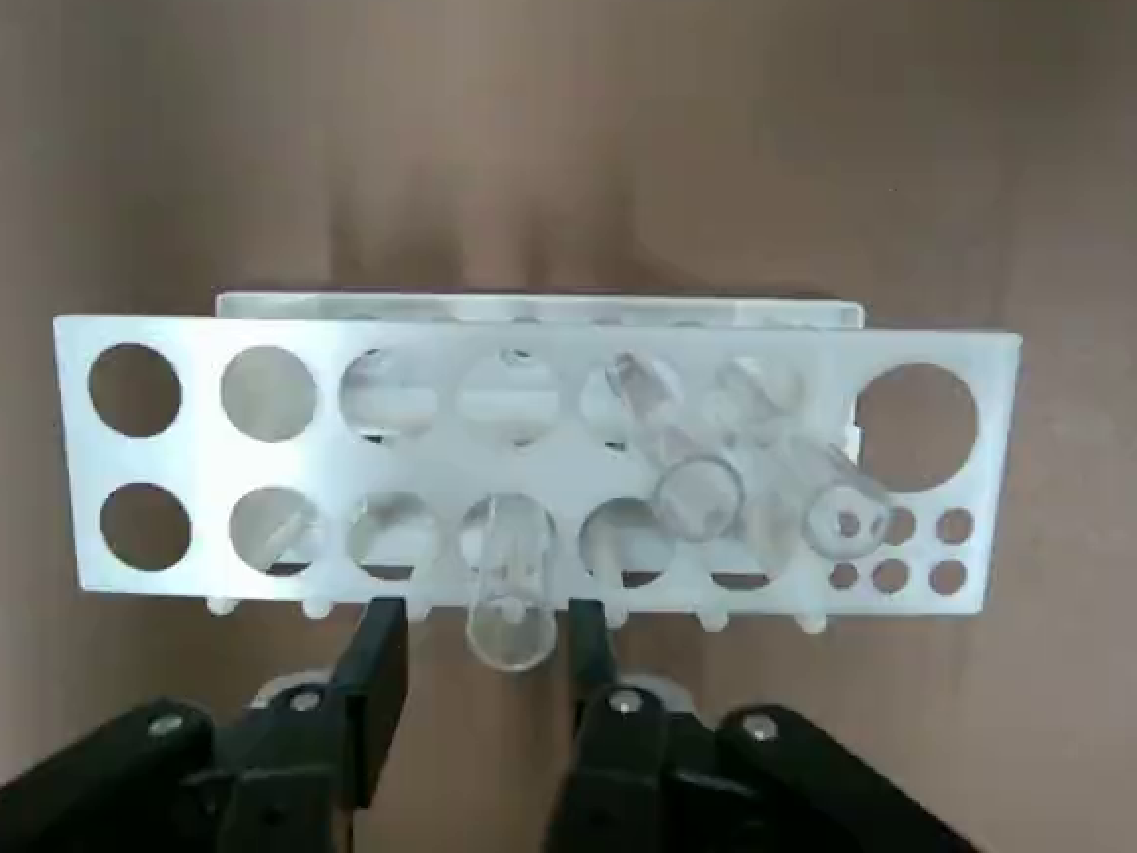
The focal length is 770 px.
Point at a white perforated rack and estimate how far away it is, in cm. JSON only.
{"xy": [332, 450], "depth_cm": 18.0}
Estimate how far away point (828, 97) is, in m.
0.253
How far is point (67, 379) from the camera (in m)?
0.180
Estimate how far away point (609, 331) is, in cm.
17.4
